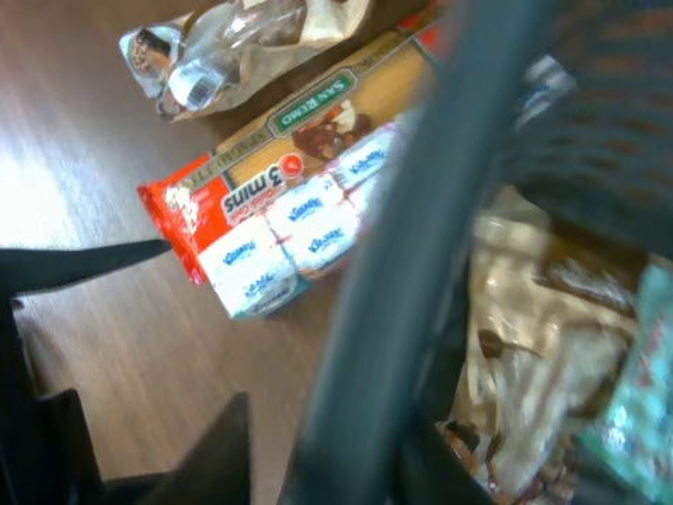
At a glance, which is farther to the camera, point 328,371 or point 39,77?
point 39,77

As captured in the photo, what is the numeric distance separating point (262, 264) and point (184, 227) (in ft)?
0.324

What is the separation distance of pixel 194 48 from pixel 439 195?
1.243 feet

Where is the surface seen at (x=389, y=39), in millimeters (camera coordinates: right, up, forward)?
(42, 172, 367)

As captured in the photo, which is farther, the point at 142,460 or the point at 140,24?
the point at 140,24

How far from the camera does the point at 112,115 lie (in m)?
0.419

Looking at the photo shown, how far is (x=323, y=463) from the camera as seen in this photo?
3.10 inches

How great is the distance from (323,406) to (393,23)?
37.0cm

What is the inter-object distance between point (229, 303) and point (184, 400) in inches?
4.80

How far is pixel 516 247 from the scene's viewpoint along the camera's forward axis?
302 millimetres

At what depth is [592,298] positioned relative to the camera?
0.287 metres

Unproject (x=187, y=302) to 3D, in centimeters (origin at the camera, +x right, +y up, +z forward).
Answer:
(-12.6, -4.2, 38.2)

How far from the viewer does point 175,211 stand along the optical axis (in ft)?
1.199

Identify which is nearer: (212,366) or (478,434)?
(478,434)

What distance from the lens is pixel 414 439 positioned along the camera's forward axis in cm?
7.7

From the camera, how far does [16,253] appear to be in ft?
0.564

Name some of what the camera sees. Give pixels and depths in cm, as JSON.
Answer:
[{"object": "beige bag", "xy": [539, 349], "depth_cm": 29.1}]

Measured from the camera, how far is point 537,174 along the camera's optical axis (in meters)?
0.311
